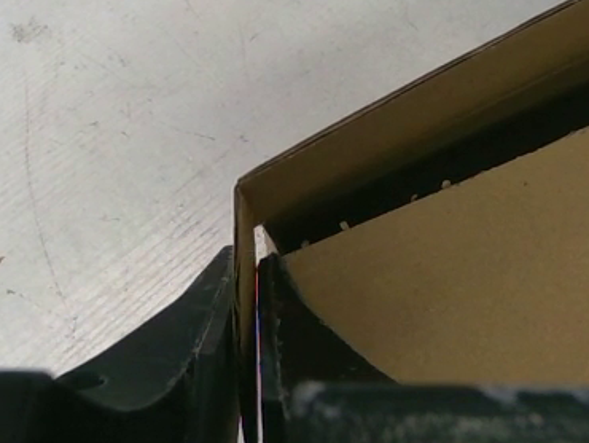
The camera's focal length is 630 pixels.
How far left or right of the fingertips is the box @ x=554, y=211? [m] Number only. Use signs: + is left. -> -0.069
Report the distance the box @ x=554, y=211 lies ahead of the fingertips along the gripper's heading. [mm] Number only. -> 6
